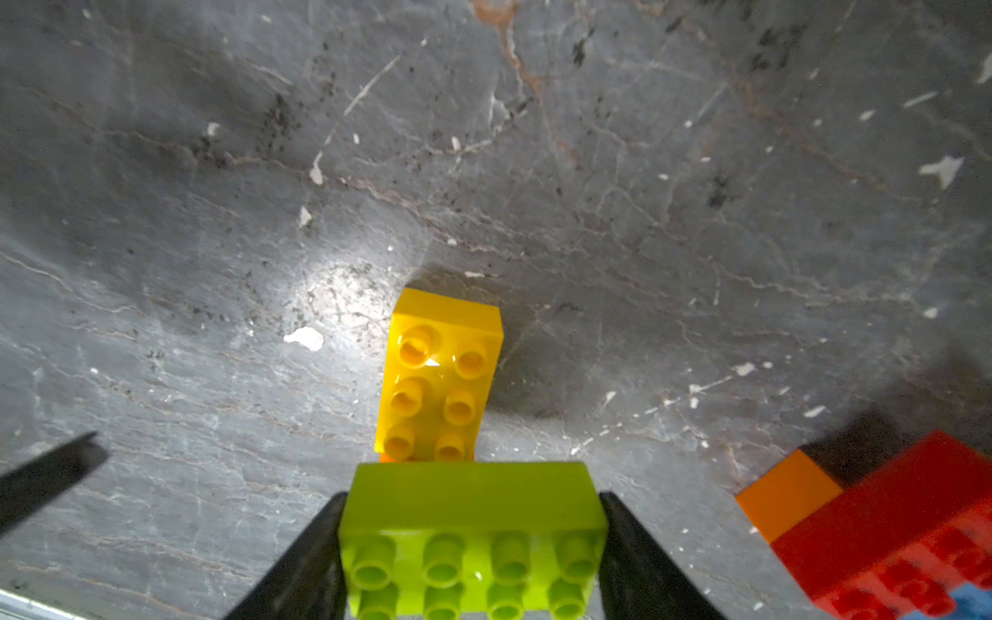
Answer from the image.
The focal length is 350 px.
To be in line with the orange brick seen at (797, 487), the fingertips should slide 12.3 centimetres to the right.
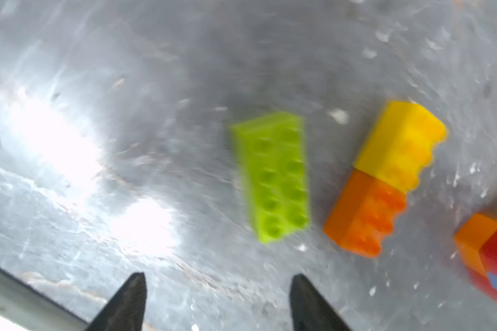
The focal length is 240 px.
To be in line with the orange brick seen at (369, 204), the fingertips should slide 9.4 centimetres to the right.
